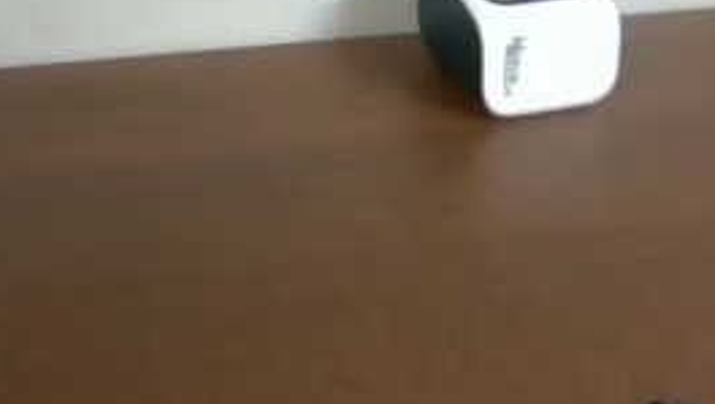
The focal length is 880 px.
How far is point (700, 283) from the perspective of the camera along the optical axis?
0.430m

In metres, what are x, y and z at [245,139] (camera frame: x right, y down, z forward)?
(-0.068, -0.037, 0.521)

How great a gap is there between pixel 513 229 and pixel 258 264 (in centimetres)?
12.9

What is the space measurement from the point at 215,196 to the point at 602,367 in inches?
8.07

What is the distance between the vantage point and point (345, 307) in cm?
39.7

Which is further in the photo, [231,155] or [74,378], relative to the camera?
[231,155]

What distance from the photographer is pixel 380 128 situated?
538 millimetres

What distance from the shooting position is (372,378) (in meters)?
0.363

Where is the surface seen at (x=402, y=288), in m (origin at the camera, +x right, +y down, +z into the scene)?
(0.018, 0.039, 0.411)

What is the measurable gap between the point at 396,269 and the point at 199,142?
0.160 m

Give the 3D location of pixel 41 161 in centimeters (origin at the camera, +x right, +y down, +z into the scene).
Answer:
(-18.3, -2.3, 48.9)

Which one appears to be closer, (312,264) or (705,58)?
(312,264)

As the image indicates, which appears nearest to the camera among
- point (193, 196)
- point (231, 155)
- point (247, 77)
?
point (193, 196)

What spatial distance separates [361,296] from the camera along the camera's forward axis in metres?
0.406

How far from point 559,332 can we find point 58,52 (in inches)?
15.50

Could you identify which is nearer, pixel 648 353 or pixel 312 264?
pixel 648 353

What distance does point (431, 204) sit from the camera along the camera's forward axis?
0.472 meters

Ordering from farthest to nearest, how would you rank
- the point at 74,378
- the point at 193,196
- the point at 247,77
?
the point at 247,77 → the point at 193,196 → the point at 74,378

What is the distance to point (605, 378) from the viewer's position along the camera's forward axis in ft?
1.221

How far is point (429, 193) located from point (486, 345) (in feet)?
0.380

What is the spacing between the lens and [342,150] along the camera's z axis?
51.4 centimetres

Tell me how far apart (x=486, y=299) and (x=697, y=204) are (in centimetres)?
14.4

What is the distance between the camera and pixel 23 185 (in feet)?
1.529
